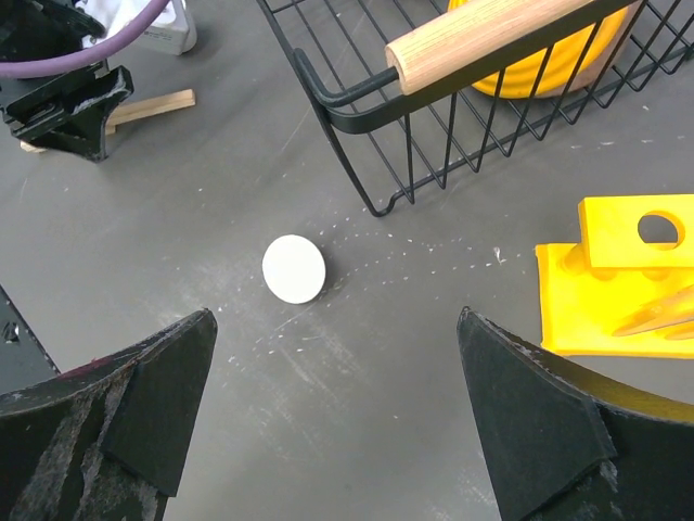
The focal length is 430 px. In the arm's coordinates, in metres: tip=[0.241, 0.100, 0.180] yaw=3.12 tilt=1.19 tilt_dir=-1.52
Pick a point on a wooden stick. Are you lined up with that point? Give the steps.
Wooden stick: pixel (463, 35)
Where the gripper would land if lowered straight down: (377, 363)
Offset right in the picture ≈ 0.047 m
Offset up in the picture ≈ 0.089 m
Picture right, in the arm's axes = (cos(yaw), sin(yaw)) = (cos(3.12), sin(3.12)) = (-1.000, 0.022)
Picture up, in the arm's axes = (-sin(yaw), cos(yaw)) = (-0.022, -1.000)
Move = offset right × picture right + offset up × picture up = 0.047 × (-1.000, 0.022) + 0.089 × (-0.022, -1.000) = (-0.049, -0.088) m
Target = tip + move = (0.241, 0.100) + (-0.049, -0.088) = (0.192, 0.012) m
Length of the move = √((-0.049)² + (-0.088)²) = 0.101 m
Lined up (within 0.02 m)? 0.101 ≥ 0.02, so no
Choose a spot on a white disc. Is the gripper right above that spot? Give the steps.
White disc: pixel (293, 261)
Where the gripper would land if lowered straight down: (377, 363)
Offset right in the picture ≈ -0.062 m
Offset up in the picture ≈ 0.075 m
Picture right, in the arm's axes = (cos(yaw), sin(yaw)) = (cos(3.12), sin(3.12)) = (-1.000, 0.022)
Picture up, in the arm's axes = (-sin(yaw), cos(yaw)) = (-0.022, -1.000)
Move = offset right × picture right + offset up × picture up = -0.062 × (-1.000, 0.022) + 0.075 × (-0.022, -1.000) = (0.060, -0.076) m
Target = tip + move = (0.241, 0.100) + (0.060, -0.076) = (0.301, 0.024) m
Length of the move = √(0.060² + (-0.076)²) = 0.097 m
Lined up (within 0.02 m)? 0.097 ≥ 0.02, so no
